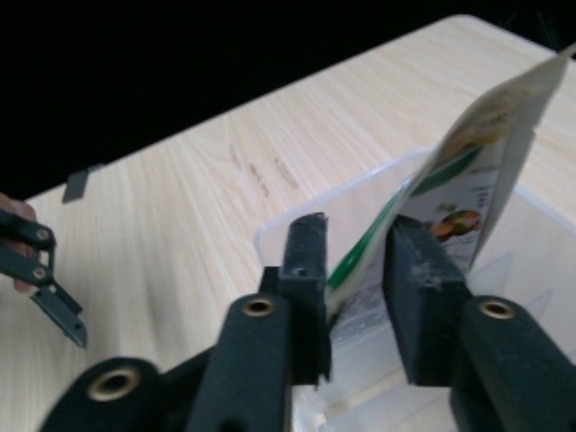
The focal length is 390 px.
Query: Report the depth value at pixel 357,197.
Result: It's about 8.7 inches away.
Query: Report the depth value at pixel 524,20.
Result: It's about 47.2 inches away.
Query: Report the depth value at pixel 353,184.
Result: It's about 8.4 inches away.
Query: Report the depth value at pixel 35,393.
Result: It's about 11.2 inches away.
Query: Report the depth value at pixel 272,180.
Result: It's about 14.5 inches away.
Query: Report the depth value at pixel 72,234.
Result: It's about 15.4 inches away.
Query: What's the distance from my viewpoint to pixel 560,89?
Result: About 14.1 inches.
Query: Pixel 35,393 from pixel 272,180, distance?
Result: Close to 9.5 inches.
